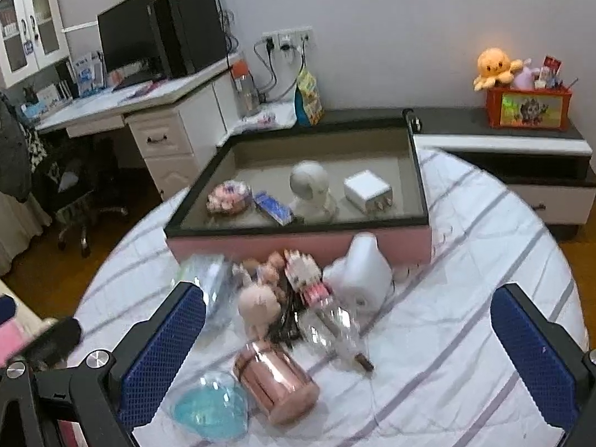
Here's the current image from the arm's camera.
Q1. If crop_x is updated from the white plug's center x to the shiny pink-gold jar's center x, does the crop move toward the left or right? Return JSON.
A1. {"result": "left"}

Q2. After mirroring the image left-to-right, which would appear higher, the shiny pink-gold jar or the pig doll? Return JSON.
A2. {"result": "the pig doll"}

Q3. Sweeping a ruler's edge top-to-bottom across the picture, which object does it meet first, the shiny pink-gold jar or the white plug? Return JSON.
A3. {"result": "the white plug"}

